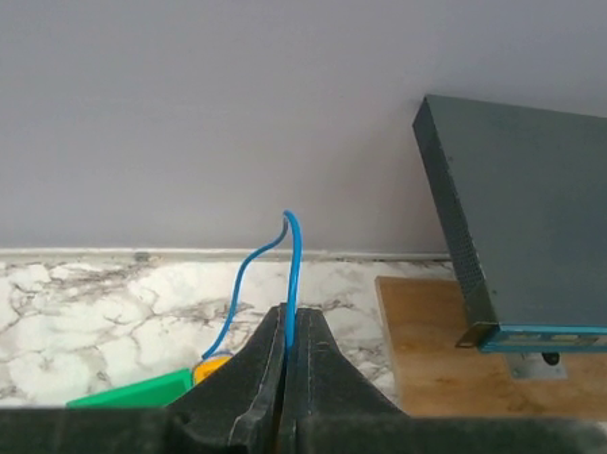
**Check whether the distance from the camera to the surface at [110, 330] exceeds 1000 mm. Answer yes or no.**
No.

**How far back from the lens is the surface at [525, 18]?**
Roughly 52.2 cm.

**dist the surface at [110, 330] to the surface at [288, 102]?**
Roughly 33.9 cm.

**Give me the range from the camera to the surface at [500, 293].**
Roughly 42.3 cm.

